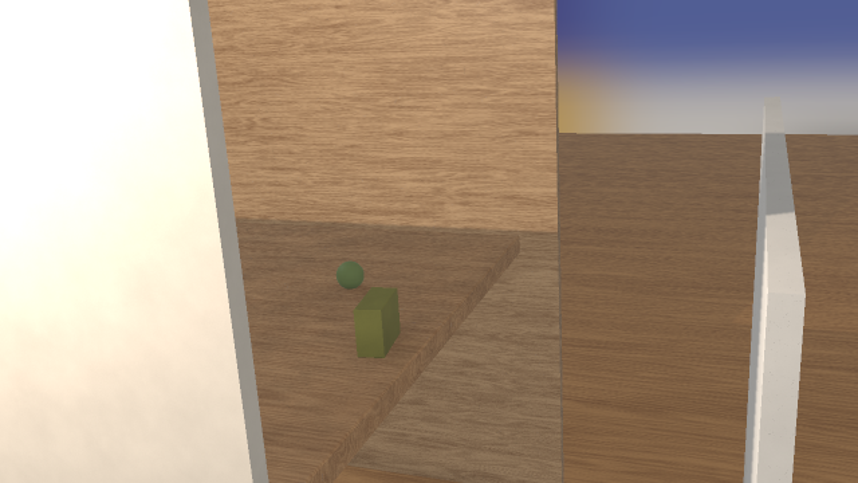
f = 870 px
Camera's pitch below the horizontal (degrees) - 17°
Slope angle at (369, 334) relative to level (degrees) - 90°
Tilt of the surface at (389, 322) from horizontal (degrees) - 90°
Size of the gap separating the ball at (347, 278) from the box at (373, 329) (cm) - 14.2 centimetres
